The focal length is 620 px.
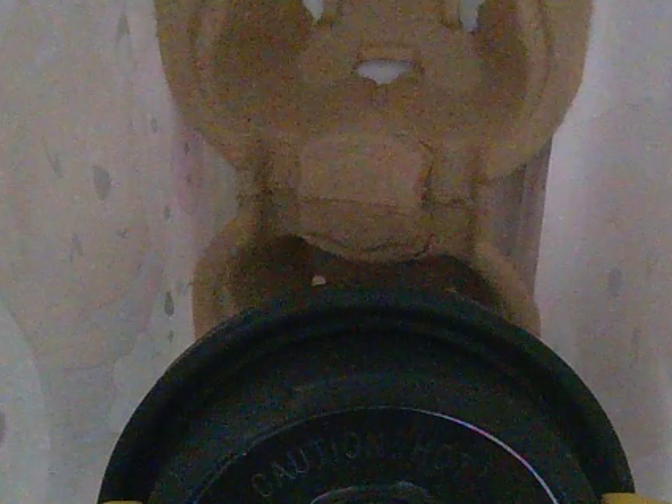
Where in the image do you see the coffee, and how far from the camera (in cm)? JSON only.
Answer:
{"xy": [364, 487], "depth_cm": 7.6}

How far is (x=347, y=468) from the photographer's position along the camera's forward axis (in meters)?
0.08

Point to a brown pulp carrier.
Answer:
(372, 124)

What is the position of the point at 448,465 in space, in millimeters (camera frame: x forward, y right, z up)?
(76, 14, -27)

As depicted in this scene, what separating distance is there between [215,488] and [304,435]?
0.044 feet

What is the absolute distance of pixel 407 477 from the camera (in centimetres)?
7.6

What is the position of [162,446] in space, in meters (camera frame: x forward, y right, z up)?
(0.088, -0.025, -0.028)

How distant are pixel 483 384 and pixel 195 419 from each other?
1.58 inches

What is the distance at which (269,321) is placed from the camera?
8.4 cm

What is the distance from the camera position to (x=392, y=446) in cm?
7.6

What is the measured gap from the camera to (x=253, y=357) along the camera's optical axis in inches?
3.39

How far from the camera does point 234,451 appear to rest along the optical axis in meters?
0.07

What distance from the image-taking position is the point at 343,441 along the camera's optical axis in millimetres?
76

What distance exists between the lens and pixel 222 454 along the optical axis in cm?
7.5

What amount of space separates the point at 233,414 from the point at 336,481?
1.5cm
